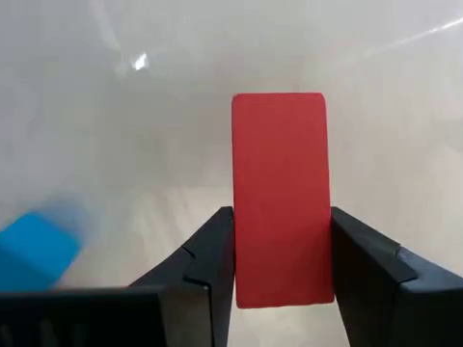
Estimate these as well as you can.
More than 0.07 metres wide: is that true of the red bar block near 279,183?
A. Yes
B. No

B. No

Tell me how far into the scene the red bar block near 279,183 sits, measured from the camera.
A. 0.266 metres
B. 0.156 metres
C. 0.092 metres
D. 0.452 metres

C. 0.092 metres

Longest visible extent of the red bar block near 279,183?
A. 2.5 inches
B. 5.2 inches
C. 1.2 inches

A. 2.5 inches

